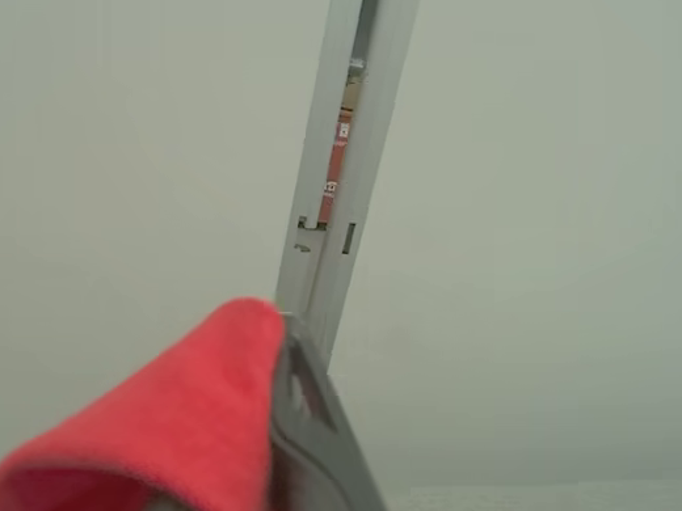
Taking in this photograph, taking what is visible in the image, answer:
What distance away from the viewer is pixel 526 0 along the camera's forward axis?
69.5 centimetres

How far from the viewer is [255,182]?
654mm

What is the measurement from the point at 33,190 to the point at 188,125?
0.525 ft

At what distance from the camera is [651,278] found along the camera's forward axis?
0.881m

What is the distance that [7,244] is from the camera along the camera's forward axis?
1.896ft

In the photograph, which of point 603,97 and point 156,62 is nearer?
point 156,62

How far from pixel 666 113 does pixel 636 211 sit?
11.8 centimetres

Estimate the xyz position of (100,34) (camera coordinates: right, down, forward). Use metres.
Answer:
(-0.214, -0.198, 0.554)

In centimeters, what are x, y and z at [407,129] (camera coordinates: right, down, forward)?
(6.7, -13.2, 69.7)

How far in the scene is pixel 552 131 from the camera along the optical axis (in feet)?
2.488

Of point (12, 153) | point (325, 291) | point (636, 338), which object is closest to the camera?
point (12, 153)

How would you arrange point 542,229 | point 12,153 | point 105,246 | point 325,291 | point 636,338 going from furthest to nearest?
point 636,338 → point 542,229 → point 325,291 → point 105,246 → point 12,153

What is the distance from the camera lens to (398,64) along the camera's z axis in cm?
66.9

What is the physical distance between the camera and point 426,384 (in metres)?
0.809

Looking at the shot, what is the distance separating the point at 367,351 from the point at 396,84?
0.302 metres

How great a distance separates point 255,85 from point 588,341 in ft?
1.796

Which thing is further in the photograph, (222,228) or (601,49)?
(601,49)

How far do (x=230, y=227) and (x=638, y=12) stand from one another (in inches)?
19.52

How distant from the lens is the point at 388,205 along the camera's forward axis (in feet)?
2.352

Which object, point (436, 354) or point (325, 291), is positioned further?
point (436, 354)

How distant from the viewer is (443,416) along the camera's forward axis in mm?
834

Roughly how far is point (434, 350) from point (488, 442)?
17.3cm

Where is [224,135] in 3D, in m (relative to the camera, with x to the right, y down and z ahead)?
(-0.114, -0.118, 0.628)
